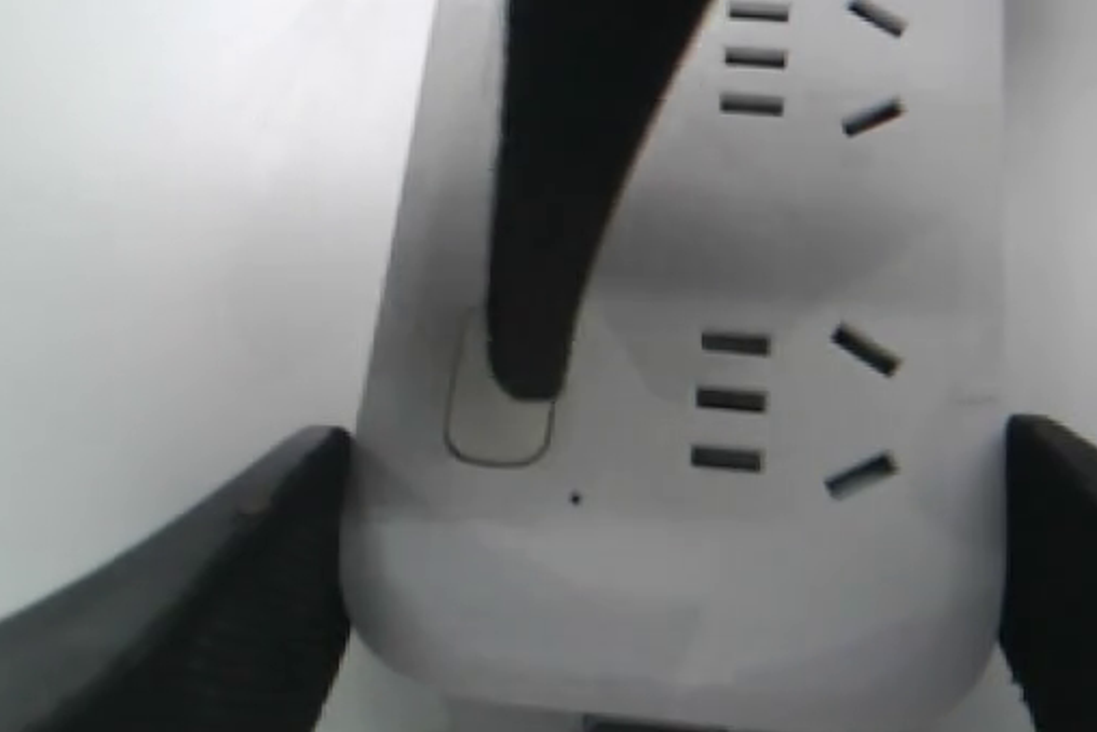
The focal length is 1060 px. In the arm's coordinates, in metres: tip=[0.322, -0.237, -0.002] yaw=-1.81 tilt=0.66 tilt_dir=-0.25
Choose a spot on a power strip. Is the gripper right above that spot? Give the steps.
Power strip: pixel (838, 223)
Spot straight below the gripper: (678, 542)
Offset right in the image ~ 0.016 m
Offset up in the image ~ 0.032 m
Image right, in the arm's axes = (cos(yaw), sin(yaw)) = (cos(-1.81), sin(-1.81)) = (-0.237, -0.972)
Image up, in the arm's axes = (-sin(yaw), cos(yaw)) = (0.972, -0.237)
Move = offset right * image right + offset up * image up = 0.016 * (-0.237, -0.972) + 0.032 * (0.972, -0.237) = (0.027, -0.023) m
Target = tip + move = (0.322, -0.237) + (0.027, -0.023) = (0.349, -0.260) m
Distance to move = sqrt(0.027**2 + (-0.023)**2) = 0.035 m
Lined up (within 0.02 m)? 0.035 >= 0.02, so no
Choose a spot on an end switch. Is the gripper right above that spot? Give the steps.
End switch: pixel (495, 426)
Spot straight below the gripper: (678, 542)
Offset right in the image ~ -0.018 m
Offset up in the image ~ 0.011 m
Image right, in the arm's axes = (cos(yaw), sin(yaw)) = (cos(-1.81), sin(-1.81)) = (-0.237, -0.972)
Image up, in the arm's axes = (-sin(yaw), cos(yaw)) = (0.972, -0.237)
Move = offset right * image right + offset up * image up = -0.018 * (-0.237, -0.972) + 0.011 * (0.972, -0.237) = (0.015, 0.015) m
Target = tip + move = (0.322, -0.237) + (0.015, 0.015) = (0.337, -0.222) m
Distance to move = sqrt(0.015**2 + 0.015**2) = 0.021 m
Lined up (within 0.02 m)? 0.021 >= 0.02, so no
